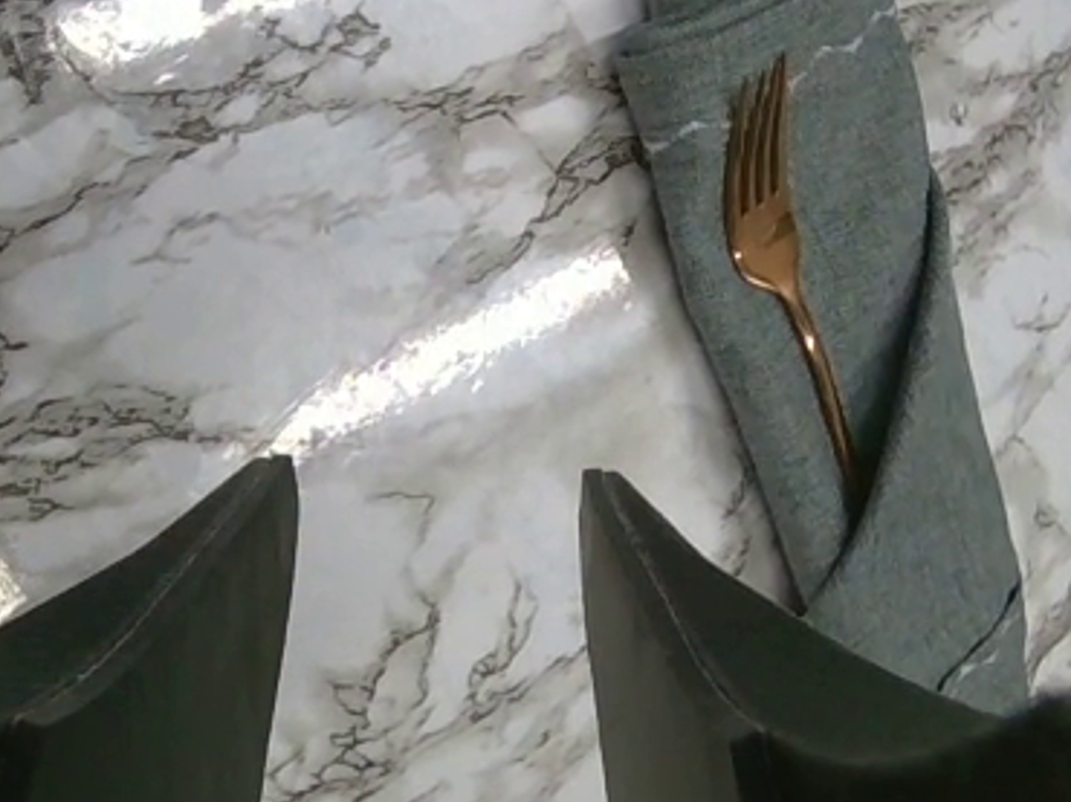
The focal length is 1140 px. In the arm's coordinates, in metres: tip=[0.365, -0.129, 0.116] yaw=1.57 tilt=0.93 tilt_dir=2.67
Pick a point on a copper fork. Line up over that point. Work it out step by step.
Copper fork: pixel (756, 186)
Going straight down, the gripper lands at: (198, 411)
Offset right in the picture ≈ 0.137 m
Offset up in the picture ≈ 0.049 m
Picture right, in the arm's axes = (cos(yaw), sin(yaw)) = (cos(1.57), sin(1.57)) = (0.001, 1.000)
Picture up, in the arm's axes = (-sin(yaw), cos(yaw)) = (-1.000, 0.001)
Move = offset right × picture right + offset up × picture up = 0.137 × (0.001, 1.000) + 0.049 × (-1.000, 0.001) = (-0.049, 0.137) m
Goal = tip + move = (0.365, -0.129) + (-0.049, 0.137) = (0.316, 0.008) m
Length of the move = √((-0.049)² + 0.137²) = 0.145 m
Lined up before the move (within 0.02 m)? 0.145 ≥ 0.02, so no
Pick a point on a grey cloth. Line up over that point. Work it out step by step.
Grey cloth: pixel (913, 586)
Going straight down, the gripper lands at: (198, 411)
Offset right in the picture ≈ 0.201 m
Offset up in the picture ≈ -0.062 m
Picture right, in the arm's axes = (cos(yaw), sin(yaw)) = (cos(1.57), sin(1.57)) = (0.001, 1.000)
Picture up, in the arm's axes = (-sin(yaw), cos(yaw)) = (-1.000, 0.001)
Move = offset right × picture right + offset up × picture up = 0.201 × (0.001, 1.000) + (-0.062) × (-1.000, 0.001) = (0.062, 0.201) m
Goal = tip + move = (0.365, -0.129) + (0.062, 0.201) = (0.427, 0.072) m
Length of the move = √(0.062² + 0.201²) = 0.210 m
Lined up before the move (within 0.02 m)? 0.210 ≥ 0.02, so no
